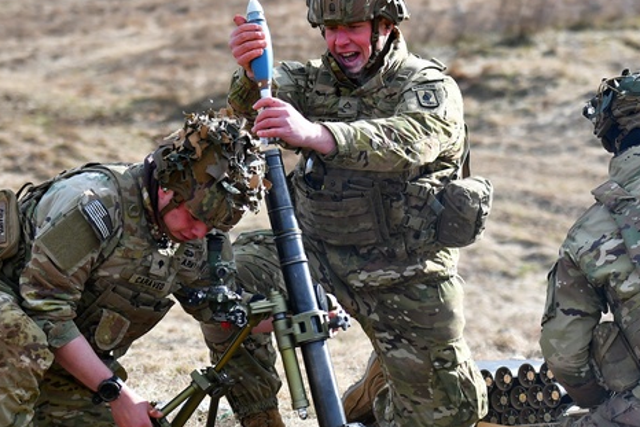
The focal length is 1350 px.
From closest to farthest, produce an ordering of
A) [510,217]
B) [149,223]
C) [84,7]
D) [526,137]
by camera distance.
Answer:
[149,223]
[510,217]
[526,137]
[84,7]

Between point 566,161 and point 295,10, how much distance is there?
7.53 m

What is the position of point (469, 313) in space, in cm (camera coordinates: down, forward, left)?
(71, 961, -106)

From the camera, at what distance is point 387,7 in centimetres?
642

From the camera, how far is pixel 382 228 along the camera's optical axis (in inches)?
257

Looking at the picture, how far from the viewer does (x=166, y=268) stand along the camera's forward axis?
557cm

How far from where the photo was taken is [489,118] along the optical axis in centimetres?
1470

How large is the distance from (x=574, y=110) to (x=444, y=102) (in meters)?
8.46

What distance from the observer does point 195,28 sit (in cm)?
1986

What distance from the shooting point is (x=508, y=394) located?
22.0 feet

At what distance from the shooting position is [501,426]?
654 centimetres

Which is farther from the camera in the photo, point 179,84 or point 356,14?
point 179,84

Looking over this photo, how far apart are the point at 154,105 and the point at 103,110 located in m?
0.58

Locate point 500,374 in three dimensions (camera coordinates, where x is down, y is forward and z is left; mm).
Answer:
(796, 6686, -895)

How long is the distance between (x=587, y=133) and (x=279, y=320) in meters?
9.36

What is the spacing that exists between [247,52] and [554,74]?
1017 cm

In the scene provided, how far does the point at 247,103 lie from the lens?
6.45m

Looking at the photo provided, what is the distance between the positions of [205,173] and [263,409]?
4.77 feet

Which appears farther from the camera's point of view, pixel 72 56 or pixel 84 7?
pixel 84 7

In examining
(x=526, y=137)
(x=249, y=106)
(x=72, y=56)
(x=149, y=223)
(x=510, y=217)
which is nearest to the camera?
(x=149, y=223)

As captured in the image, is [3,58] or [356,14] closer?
[356,14]

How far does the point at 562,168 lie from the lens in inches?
523

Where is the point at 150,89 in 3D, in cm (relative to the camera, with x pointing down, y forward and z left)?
(-147, 1607, 201)
